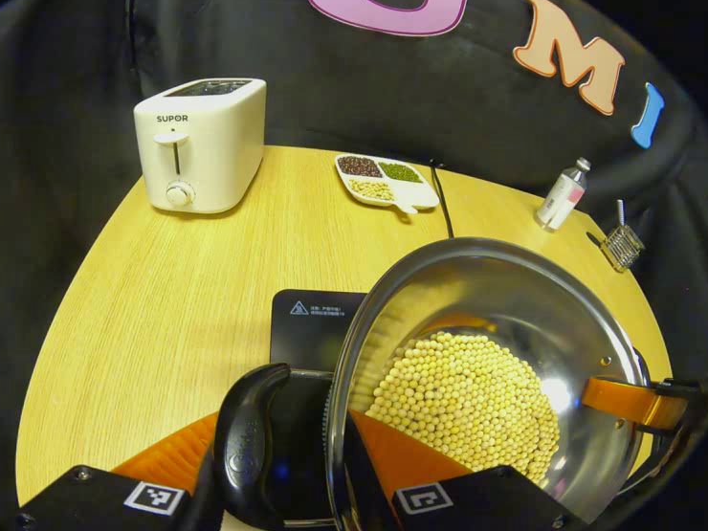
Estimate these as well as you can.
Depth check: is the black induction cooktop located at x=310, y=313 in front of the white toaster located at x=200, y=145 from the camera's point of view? yes
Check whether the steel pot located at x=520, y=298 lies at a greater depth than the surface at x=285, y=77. no
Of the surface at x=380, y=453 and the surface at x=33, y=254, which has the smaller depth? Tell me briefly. the surface at x=380, y=453
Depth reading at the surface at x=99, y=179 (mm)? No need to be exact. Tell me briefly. About 330 millimetres from the camera.
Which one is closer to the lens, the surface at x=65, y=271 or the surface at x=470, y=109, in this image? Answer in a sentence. The surface at x=65, y=271 is nearer the lens.
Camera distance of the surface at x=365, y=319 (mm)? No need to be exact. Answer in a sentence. It's about 126 millimetres away.
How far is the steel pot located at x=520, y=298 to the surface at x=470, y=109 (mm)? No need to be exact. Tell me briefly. approx 496 millimetres
